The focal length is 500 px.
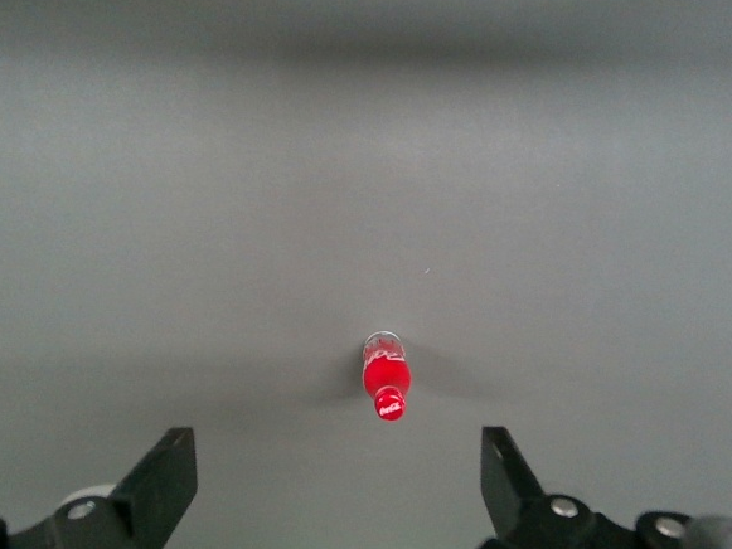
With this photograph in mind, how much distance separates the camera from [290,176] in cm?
60.9

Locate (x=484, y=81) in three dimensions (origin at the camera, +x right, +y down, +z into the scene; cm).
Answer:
(14.1, -23.0, 59.1)

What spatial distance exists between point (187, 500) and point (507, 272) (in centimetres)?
54.3

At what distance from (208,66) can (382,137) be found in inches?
8.68

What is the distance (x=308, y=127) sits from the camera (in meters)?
0.599

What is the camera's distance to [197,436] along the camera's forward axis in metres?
0.685

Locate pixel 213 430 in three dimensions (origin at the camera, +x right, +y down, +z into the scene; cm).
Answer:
(-20.0, 20.4, 66.2)

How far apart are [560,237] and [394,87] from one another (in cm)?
27.3

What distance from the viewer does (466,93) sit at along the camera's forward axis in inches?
23.38

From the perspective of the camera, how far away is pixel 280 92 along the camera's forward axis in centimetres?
59.2

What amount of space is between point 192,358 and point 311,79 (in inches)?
14.87

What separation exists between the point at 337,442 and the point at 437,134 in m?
0.416

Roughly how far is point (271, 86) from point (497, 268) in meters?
0.354

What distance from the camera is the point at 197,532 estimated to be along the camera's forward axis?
695mm

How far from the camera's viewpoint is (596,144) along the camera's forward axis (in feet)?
1.973

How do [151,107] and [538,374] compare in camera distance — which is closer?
[151,107]

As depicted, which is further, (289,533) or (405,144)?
(289,533)

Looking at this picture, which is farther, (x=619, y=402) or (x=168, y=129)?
(x=619, y=402)

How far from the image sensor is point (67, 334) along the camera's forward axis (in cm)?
63.9

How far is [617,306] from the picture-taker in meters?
0.636

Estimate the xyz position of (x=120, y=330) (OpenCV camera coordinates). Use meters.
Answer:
(-0.311, 0.071, 0.638)
